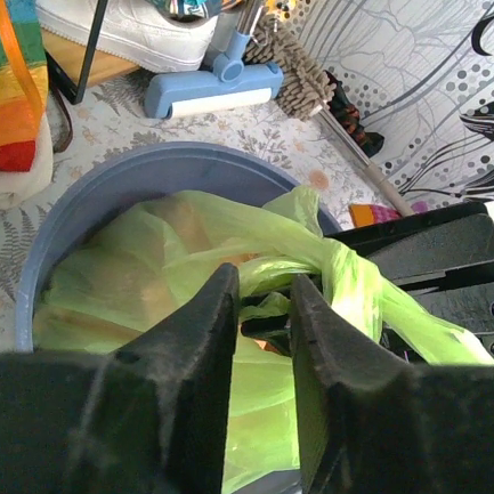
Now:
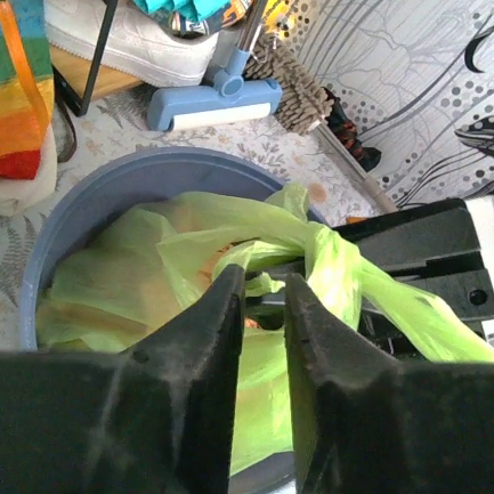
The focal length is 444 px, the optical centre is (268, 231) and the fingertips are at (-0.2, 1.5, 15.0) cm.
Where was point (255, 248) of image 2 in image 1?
[267, 266]
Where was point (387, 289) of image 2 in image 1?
[412, 322]
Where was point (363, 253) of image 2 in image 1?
[381, 271]
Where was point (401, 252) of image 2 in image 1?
[419, 263]
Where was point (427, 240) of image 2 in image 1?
[446, 249]
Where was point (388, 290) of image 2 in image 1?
[414, 323]
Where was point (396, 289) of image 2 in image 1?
[422, 321]
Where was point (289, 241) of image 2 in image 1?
[304, 260]
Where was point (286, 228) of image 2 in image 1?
[301, 245]
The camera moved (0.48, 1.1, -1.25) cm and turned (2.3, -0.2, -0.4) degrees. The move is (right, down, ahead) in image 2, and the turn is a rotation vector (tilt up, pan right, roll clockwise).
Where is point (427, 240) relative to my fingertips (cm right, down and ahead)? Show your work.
Same point in image 1: (446, 249)
Lens distortion: small
Without the rotation = (446, 249) rotated by (-2.3, 0.2, 0.4) degrees = (448, 268)
Disparity in y = 268 − 240 = 28 px
Pixels from centre = 268 − 231 = 37 px
Depth = (focal length × move down − pixels from centre × move ahead) ÷ disparity = (444 × 1.1 − 37 × (-1.25)) ÷ 28 = (488.4 − (-46.25)) ÷ 28 = 534.65 ÷ 28 = 19.1 cm
Right of the camera = (x − centre x) × depth ÷ focal length = (427 − 268) × 19.1 ÷ 444 = 6.8 cm
Down from the camera = (y − centre y) × depth ÷ focal length = (240 − 231) × 19.1 ÷ 444 = 0.4 cm
Offset = (right, down, depth) − fingertips = (6.8, 0.4, 19.1) − (-0.2, 1.5, 15.0) = (7.0, -1.1, 4.1) cm
Between the fingers? no
